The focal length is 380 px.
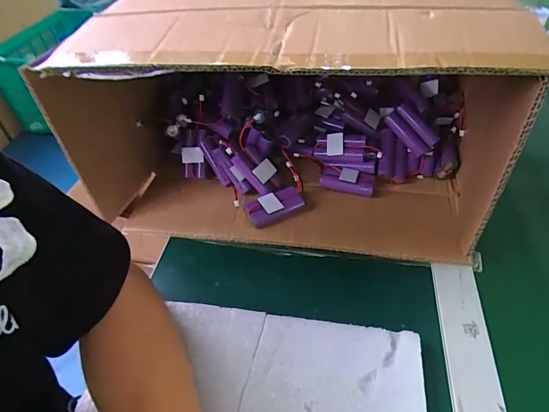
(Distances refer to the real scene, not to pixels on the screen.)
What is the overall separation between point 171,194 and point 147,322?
22.1 centimetres

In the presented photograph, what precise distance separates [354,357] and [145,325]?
178mm

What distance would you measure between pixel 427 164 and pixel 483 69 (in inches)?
8.96

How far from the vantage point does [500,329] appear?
18.00 inches

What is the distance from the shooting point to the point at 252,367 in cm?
32.7

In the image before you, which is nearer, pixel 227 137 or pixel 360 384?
pixel 360 384

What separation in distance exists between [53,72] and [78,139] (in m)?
0.18

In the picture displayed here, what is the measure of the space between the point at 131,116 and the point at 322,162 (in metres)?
0.25

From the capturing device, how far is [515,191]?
447 mm

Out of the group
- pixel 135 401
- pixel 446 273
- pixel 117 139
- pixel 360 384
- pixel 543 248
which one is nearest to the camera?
pixel 135 401

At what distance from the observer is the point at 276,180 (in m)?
0.48

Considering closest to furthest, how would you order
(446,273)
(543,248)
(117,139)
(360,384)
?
(360,384) → (446,273) → (543,248) → (117,139)

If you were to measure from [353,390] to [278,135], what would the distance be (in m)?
0.30

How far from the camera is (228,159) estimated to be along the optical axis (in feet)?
1.54

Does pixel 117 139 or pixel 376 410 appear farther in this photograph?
pixel 117 139

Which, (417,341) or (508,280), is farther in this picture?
(508,280)

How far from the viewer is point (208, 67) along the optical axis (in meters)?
0.29

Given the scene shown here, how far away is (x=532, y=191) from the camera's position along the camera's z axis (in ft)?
1.44

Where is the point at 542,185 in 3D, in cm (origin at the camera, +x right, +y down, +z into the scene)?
(30.5, -2.4, 43.2)

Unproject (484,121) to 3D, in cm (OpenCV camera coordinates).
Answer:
(25.4, -10.2, 45.7)

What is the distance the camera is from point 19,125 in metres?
0.48

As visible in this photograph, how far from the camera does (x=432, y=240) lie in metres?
0.41

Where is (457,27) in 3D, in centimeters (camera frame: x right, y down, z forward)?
(16.0, -15.6, 33.2)
